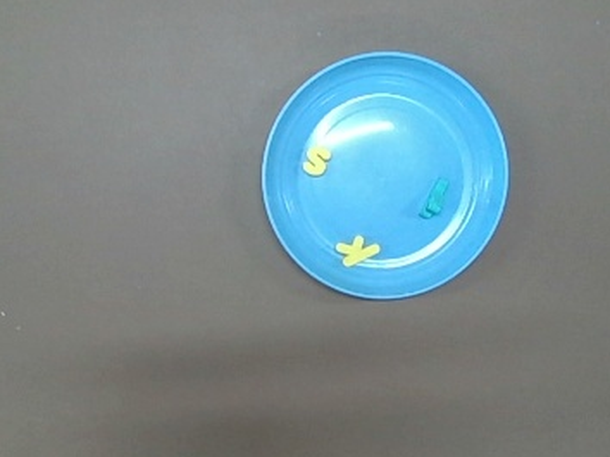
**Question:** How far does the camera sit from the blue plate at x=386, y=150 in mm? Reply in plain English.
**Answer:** It's about 552 millimetres away.

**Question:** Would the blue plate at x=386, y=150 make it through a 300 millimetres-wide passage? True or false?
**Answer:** true

